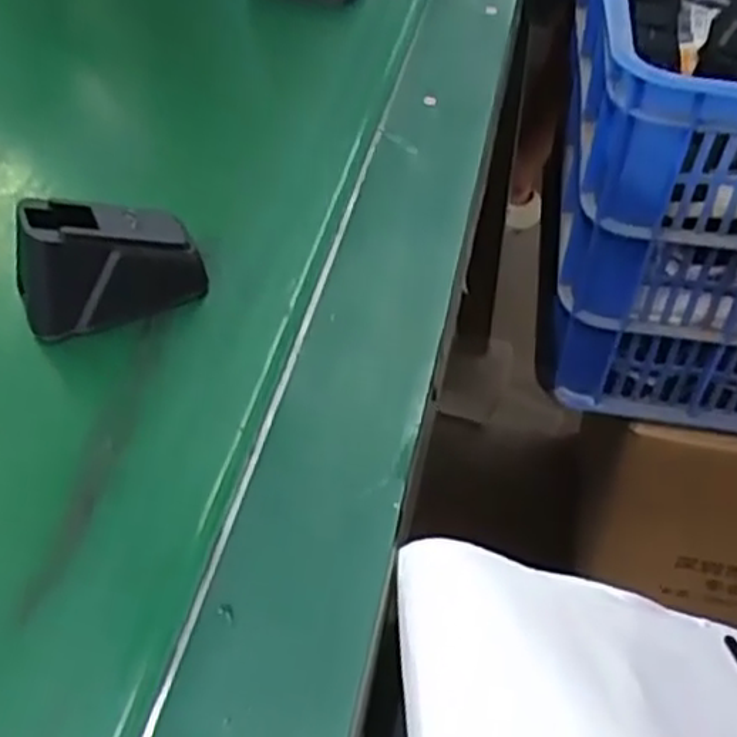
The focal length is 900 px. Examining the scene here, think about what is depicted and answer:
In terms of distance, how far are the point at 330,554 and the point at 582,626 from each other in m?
0.084

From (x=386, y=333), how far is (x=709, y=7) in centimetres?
61.0

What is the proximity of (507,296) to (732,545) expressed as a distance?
2.797 feet

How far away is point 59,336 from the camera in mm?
350

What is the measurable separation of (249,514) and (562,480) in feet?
3.380

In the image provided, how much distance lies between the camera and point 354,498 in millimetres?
288

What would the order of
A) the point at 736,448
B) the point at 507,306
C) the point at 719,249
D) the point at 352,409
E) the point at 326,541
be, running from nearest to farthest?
the point at 326,541
the point at 352,409
the point at 719,249
the point at 736,448
the point at 507,306

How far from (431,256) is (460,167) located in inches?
3.05

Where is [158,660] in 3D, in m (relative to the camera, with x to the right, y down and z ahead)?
(-0.060, 0.084, 0.256)

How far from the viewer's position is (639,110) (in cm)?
56.6

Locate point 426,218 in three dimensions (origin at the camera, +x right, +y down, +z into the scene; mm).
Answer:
(25, -65, 396)

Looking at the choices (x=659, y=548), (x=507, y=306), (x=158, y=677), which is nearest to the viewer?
(x=158, y=677)

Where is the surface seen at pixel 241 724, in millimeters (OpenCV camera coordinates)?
(-35, 97, 240)

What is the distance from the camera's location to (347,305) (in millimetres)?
354

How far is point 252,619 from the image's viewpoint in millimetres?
262

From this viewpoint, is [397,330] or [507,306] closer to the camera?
[397,330]

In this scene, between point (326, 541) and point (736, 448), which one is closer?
point (326, 541)

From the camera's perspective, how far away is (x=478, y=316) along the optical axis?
1.369m

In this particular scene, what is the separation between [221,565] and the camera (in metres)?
0.272

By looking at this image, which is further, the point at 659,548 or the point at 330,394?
the point at 659,548

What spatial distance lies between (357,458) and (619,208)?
40.1 centimetres

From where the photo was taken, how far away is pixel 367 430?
310mm

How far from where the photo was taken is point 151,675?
0.832 ft
